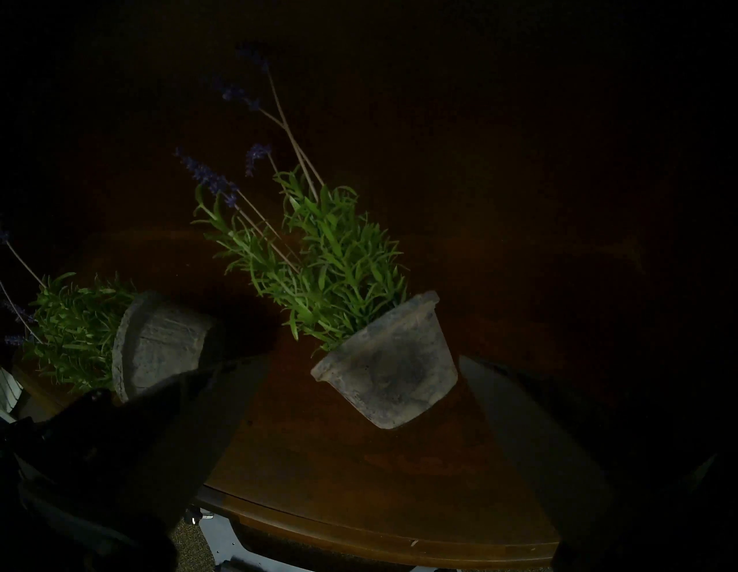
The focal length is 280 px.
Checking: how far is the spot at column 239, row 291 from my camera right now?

About 309 millimetres.

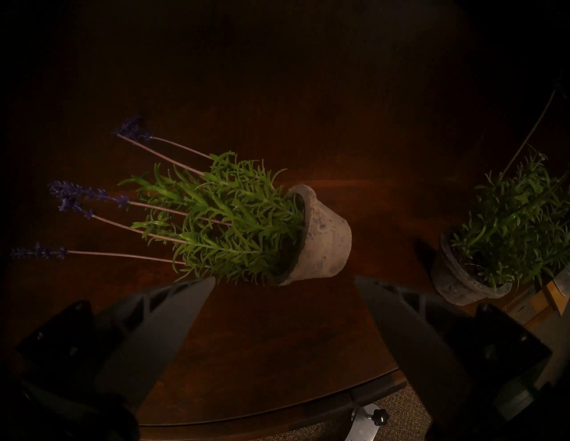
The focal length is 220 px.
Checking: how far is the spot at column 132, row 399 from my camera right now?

About 51 millimetres.

